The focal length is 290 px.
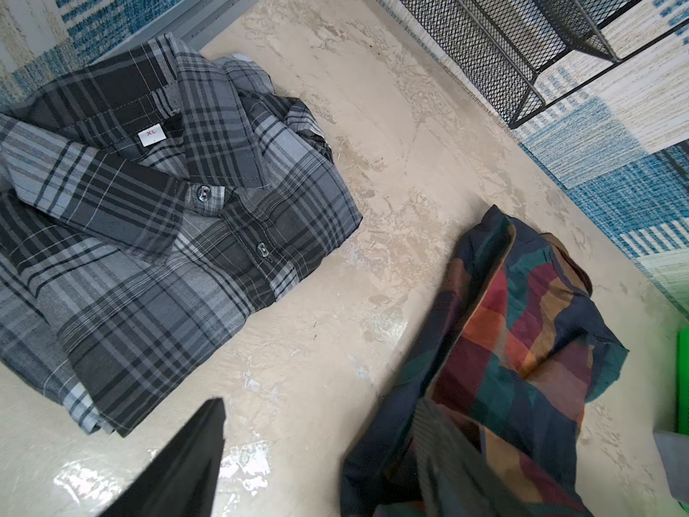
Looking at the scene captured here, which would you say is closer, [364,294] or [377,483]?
[377,483]

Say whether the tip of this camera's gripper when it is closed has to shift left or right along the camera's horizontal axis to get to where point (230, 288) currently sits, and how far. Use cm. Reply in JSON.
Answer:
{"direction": "left", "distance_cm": 8.0}

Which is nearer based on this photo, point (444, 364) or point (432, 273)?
point (444, 364)

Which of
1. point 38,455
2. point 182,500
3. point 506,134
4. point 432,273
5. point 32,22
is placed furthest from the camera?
point 506,134

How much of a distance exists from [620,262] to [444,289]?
448 millimetres

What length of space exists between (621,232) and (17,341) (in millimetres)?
869

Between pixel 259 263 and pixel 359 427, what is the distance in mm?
181

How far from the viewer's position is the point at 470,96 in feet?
1.628

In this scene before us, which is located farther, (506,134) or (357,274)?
(506,134)

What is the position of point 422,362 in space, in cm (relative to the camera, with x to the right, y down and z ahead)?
(7.8, 10.0, 30.9)

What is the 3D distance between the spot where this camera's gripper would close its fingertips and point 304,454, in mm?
204

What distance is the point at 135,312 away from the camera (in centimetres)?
18.4

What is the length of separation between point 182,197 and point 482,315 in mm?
343

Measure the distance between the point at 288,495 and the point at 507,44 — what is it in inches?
22.34

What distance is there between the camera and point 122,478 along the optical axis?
0.201 metres

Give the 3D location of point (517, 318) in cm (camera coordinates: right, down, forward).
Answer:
(22.8, 7.4, 41.0)

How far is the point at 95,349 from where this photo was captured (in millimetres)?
169

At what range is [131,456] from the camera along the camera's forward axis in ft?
0.675

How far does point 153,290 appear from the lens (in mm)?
194

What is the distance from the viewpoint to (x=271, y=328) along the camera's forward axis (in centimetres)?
27.0

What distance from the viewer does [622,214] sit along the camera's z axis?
58.0 cm

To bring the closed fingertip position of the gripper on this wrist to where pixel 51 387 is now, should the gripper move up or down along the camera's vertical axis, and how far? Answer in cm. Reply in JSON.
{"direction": "down", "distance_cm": 2.9}

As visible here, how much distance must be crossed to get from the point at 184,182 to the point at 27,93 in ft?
0.644

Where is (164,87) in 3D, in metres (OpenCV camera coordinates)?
(-0.153, -0.135, 0.227)

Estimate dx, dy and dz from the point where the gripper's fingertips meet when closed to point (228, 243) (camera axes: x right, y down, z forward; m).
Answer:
(-0.088, -0.060, 0.137)

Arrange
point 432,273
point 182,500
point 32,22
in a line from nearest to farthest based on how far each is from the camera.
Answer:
1. point 182,500
2. point 32,22
3. point 432,273

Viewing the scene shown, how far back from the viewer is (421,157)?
41.2 centimetres
